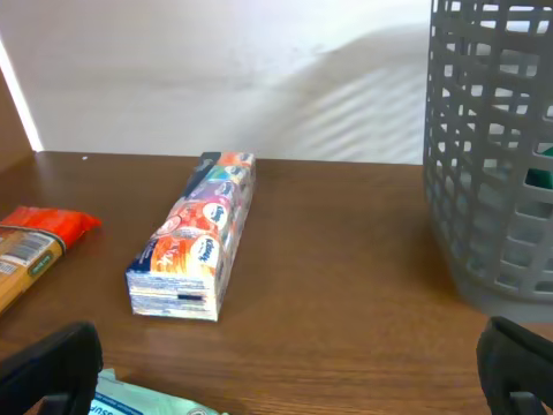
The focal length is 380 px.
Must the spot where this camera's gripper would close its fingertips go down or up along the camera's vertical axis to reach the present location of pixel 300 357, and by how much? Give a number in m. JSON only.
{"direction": "down", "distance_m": 0.085}

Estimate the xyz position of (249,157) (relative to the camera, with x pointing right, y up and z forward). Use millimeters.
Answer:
(-36, 68, 510)

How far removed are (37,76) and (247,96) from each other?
1.183 ft

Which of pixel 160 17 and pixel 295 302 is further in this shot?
pixel 160 17

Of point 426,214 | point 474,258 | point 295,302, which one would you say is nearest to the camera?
point 474,258

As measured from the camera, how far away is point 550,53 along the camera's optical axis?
0.189 metres

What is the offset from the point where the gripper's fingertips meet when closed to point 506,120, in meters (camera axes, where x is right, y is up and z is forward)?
(0.141, 0.089, 0.133)

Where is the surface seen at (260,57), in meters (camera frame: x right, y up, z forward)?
(-0.023, 0.226, 0.564)

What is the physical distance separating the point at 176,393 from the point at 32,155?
1.989 feet

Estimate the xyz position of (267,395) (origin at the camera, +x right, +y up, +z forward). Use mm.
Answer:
(-6, -136, 269)

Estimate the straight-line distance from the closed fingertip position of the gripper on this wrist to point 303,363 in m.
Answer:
0.215

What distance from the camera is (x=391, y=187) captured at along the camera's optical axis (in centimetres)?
53.8

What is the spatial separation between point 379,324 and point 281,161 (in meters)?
0.366

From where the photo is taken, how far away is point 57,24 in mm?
597

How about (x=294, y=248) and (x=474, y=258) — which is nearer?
(x=474, y=258)

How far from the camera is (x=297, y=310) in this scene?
339 millimetres

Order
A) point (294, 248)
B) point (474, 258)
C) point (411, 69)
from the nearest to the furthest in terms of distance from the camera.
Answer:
point (474, 258) → point (294, 248) → point (411, 69)

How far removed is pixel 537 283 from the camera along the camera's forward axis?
0.970 feet

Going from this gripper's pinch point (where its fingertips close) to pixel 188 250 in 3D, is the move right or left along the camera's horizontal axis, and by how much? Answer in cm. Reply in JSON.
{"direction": "left", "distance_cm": 7.9}

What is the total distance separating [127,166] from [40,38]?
238 mm

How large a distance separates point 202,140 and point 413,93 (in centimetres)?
35.0

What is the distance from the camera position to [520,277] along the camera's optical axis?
11.04 inches

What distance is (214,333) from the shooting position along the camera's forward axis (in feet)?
1.054

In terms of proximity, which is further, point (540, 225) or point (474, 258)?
point (474, 258)

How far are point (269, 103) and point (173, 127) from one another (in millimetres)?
174

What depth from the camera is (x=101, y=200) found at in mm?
538

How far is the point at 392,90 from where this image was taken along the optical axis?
1.809 feet
